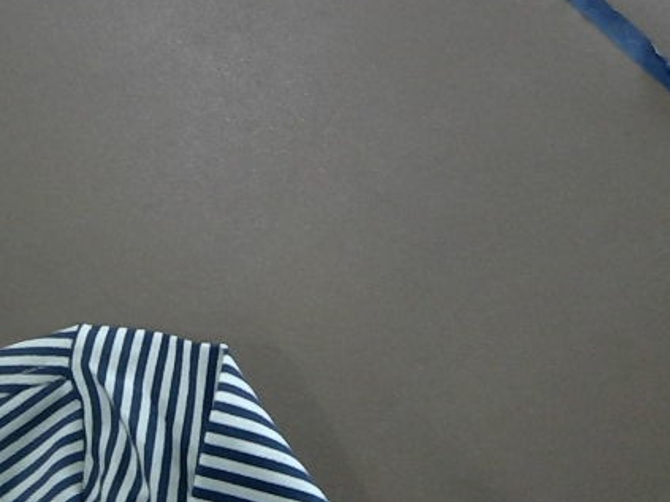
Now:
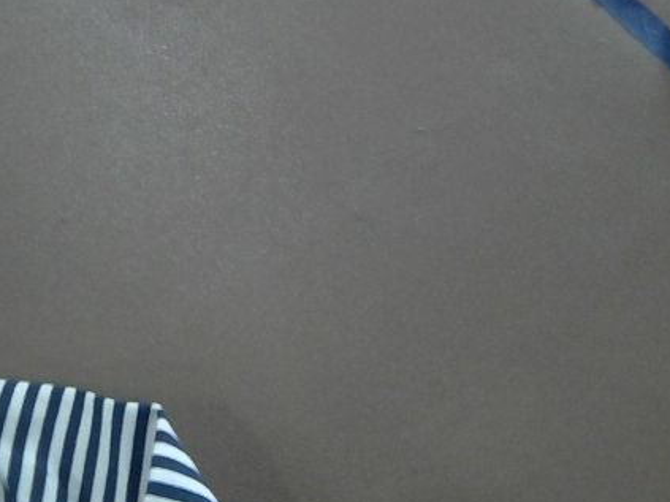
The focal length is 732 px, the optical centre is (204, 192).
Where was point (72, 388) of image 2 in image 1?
[159, 332]
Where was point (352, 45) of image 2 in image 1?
[379, 60]
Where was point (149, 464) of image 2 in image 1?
[217, 389]
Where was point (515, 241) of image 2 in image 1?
[511, 217]
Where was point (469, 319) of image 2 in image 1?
[472, 279]
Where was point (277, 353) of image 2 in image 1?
[318, 306]
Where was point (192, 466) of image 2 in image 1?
[250, 391]
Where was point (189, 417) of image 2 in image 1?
[249, 354]
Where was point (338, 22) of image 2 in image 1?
[368, 42]
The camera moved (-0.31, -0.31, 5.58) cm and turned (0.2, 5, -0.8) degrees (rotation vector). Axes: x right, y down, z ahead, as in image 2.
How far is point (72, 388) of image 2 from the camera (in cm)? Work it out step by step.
Match in image 1: (159, 332)
Lens distortion: small
Without the rotation = (159, 332) rotated by (-0.2, -5, 0.8) degrees = (92, 335)
Shift in y = 335 - 388 = -53 px
Pixels from centre = 335 - 192 = 143 px
Depth = (focal length * move down - pixels from centre * move ahead) / shift = (732 * (-0.31) - 143 * 5.58) / (-53) = (-226.92 - 797.94) / (-53) = -1024.86 / (-53) = 19.3 cm
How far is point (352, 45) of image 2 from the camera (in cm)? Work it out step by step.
Match in image 1: (379, 60)
Lens distortion: small
Without the rotation = (379, 60) rotated by (-0.2, -5, 0.8) degrees = (314, 67)
Shift in x = 314 - 352 = -38 px
Pixels from centre = 314 - 204 = 110 px
Depth = (focal length * move right - pixels from centre * move ahead) / shift = (732 * (-0.31) - 110 * 5.58) / (-38) = (-226.92 - 613.8) / (-38) = -840.72 / (-38) = 22.1 cm
